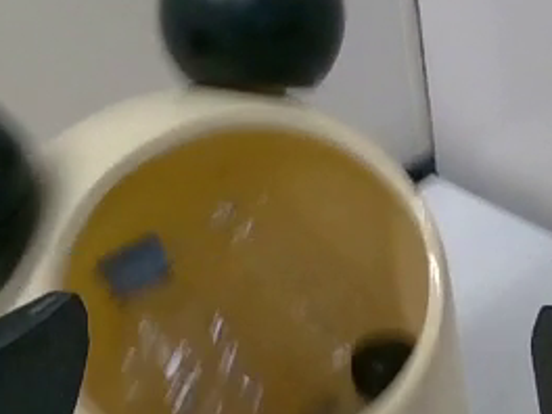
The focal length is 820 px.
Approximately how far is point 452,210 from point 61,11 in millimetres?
396

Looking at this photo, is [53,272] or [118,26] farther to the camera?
[118,26]

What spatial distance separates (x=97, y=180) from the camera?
0.283 m

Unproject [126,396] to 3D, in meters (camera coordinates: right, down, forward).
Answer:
(-0.060, 0.077, 0.338)

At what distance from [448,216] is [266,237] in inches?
17.69

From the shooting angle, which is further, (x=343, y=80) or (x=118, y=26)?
(x=343, y=80)

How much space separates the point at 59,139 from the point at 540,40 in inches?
17.76

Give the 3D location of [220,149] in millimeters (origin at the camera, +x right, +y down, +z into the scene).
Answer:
(-20, -21, 311)

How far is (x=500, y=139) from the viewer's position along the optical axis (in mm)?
743

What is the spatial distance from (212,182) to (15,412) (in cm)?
20.5

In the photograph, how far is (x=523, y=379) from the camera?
0.594 metres

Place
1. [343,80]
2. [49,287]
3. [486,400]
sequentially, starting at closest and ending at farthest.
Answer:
[49,287] < [486,400] < [343,80]

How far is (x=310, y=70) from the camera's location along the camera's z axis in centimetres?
32.4

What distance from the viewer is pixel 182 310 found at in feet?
1.162

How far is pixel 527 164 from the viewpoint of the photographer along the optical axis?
2.382ft

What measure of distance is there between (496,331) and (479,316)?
2.1 cm

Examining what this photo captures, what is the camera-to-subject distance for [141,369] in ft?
1.139

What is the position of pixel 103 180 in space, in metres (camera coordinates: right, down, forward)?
(-0.058, -0.009, 0.284)

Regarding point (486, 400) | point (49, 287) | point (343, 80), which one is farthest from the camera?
point (343, 80)

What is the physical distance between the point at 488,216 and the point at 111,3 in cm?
38.5

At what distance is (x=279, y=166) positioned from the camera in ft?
1.058

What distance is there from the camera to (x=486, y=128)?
29.69 inches
